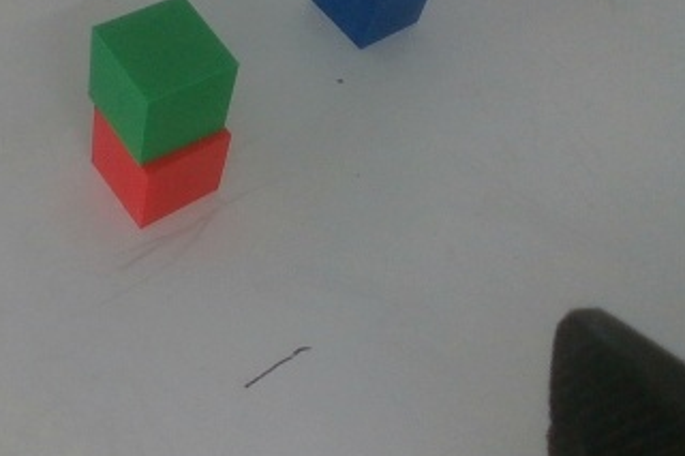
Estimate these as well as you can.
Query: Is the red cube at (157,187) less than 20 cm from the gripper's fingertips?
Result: No.
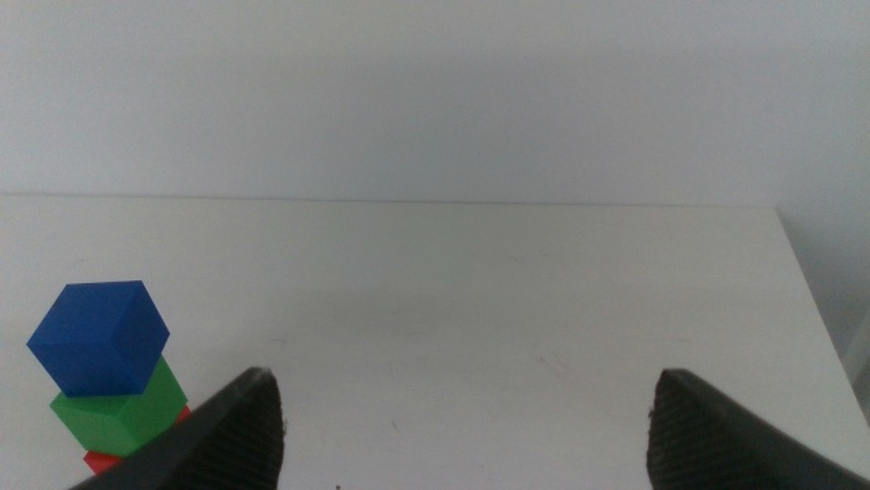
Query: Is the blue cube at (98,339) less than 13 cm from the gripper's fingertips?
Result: No.
